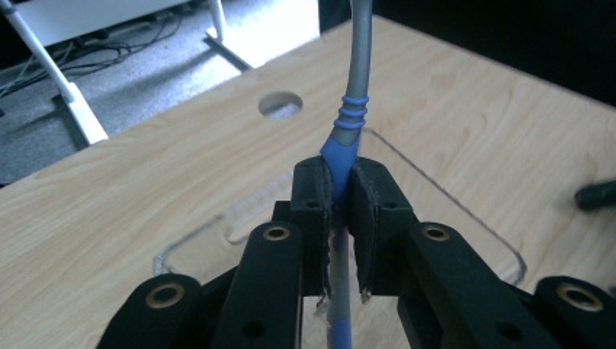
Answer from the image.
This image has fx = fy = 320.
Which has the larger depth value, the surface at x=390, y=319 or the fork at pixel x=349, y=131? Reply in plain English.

Of the surface at x=390, y=319 and the fork at pixel x=349, y=131, the more distant from the viewpoint is the surface at x=390, y=319.

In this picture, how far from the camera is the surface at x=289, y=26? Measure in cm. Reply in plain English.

The surface at x=289, y=26 appears at a camera distance of 175.5 centimetres.

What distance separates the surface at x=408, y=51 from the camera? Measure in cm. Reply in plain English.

The surface at x=408, y=51 appears at a camera distance of 42.4 centimetres.

